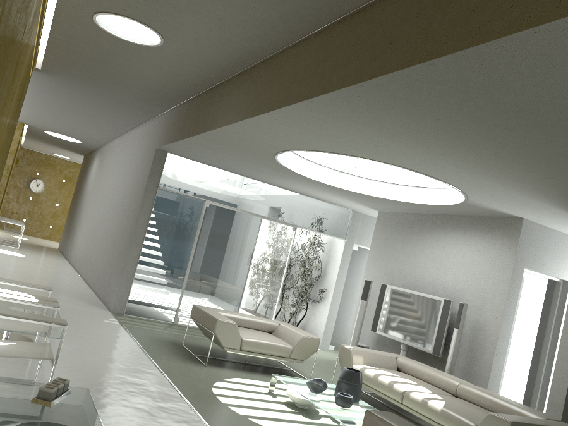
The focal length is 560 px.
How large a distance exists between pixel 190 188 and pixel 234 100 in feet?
11.5

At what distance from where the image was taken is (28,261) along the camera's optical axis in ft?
42.9

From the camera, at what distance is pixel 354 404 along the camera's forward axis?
18.6ft

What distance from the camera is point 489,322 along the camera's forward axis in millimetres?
7192

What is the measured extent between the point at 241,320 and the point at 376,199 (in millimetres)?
2811

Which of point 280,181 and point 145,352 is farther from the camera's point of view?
point 280,181

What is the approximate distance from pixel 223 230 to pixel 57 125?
21.4 ft

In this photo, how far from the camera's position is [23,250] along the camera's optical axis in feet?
50.6

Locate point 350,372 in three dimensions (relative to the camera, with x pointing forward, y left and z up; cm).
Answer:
(573, -68, -163)

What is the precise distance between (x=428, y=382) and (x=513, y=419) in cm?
193

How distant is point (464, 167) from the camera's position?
5.31m

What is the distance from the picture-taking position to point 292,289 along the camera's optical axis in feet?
39.5

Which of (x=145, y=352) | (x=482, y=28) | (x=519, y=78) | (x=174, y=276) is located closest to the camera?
(x=482, y=28)

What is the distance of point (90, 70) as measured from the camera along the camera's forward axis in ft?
25.0

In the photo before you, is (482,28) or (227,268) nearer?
(482,28)

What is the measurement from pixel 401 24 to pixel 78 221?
14207mm

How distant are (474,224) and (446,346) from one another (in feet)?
5.74

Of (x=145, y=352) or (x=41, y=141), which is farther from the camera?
(x=41, y=141)

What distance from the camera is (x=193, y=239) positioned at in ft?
30.7

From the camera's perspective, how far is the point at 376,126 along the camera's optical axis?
15.4 feet

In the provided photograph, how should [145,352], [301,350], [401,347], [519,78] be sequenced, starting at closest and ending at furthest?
[519,78]
[145,352]
[301,350]
[401,347]

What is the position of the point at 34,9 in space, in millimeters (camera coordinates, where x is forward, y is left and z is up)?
(4022, 1787, 1459)

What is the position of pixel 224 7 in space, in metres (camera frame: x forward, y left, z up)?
(4.56, 0.48, 1.67)
